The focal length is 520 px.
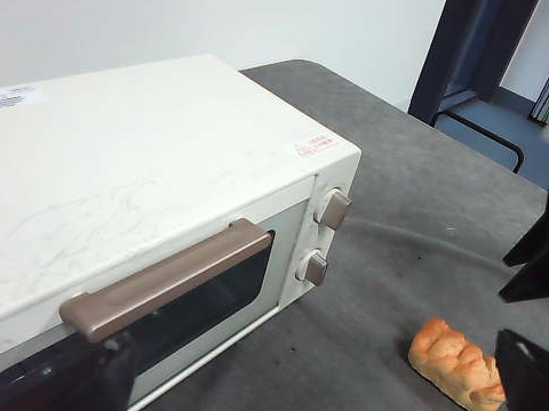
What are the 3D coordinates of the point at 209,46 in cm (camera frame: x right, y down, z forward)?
(-11.6, -29.0, 97.0)

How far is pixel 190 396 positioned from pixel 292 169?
22.4 centimetres

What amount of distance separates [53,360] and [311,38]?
1.027 meters

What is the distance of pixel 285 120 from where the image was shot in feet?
1.554

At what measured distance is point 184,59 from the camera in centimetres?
53.3

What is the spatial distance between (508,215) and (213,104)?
575 mm

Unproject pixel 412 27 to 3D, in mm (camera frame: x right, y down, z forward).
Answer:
(413, -533, 1552)

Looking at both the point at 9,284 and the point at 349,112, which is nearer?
the point at 9,284

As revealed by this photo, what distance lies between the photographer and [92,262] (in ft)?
0.958

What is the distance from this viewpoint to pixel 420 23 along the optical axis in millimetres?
1577

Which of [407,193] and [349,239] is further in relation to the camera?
[407,193]

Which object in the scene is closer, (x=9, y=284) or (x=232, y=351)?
(x=9, y=284)

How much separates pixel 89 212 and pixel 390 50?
136.0 centimetres

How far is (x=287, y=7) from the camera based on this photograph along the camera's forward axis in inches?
42.31

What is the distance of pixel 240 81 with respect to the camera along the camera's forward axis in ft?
1.706

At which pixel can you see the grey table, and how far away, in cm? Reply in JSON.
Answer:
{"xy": [400, 234], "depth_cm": 72.5}

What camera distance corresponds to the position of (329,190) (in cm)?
45.7

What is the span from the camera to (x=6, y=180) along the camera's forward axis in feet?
1.092
